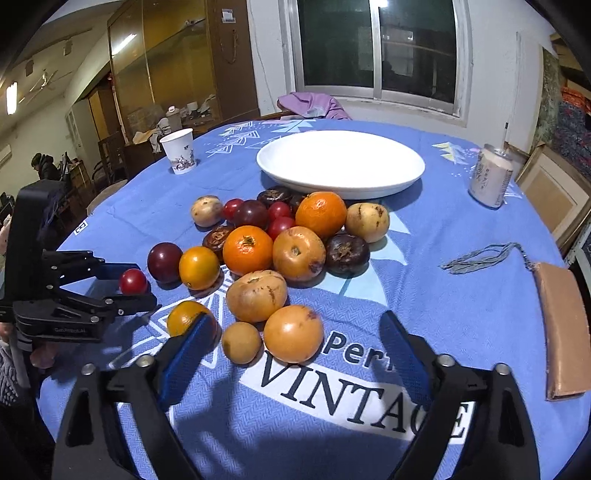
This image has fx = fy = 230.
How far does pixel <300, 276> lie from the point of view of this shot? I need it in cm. 17.8 cm.
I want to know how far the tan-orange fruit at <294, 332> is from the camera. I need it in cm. Roughly 13.3 cm.
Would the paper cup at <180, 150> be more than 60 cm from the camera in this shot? no
